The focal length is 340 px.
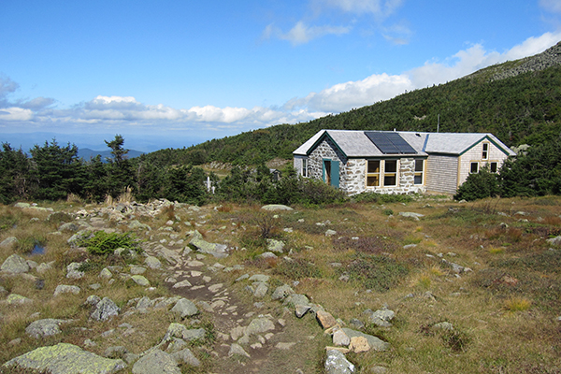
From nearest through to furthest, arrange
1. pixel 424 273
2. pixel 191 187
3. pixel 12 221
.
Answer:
pixel 424 273
pixel 12 221
pixel 191 187

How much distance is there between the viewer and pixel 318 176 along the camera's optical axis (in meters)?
21.7

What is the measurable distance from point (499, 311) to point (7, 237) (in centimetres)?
1128

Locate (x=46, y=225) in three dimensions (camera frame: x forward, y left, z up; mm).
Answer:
(10430, 7236, -1199)

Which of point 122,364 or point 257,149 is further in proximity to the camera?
point 257,149

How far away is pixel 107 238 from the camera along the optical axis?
8.00 metres

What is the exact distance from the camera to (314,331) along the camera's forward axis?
195 inches

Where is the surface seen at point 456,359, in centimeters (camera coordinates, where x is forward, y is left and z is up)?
(414, -216, -212)

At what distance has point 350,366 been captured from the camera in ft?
13.1

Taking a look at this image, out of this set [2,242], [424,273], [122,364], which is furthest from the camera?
[2,242]

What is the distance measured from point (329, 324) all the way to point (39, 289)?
521 centimetres

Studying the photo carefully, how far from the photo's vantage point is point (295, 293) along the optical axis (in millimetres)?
6289

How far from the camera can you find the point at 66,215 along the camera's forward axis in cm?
1179

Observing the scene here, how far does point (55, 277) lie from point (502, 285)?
8.50 metres

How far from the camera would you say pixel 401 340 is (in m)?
4.57

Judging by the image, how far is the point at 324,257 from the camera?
840 centimetres

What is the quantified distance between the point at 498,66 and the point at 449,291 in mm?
77108

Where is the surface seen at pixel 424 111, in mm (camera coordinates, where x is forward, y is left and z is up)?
(45688, -19423, 10186)

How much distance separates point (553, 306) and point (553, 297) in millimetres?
330

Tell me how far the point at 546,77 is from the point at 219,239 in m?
52.4

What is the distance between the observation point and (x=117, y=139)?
18.0 meters

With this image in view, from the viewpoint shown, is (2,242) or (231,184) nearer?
(2,242)

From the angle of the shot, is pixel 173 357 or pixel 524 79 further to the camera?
pixel 524 79
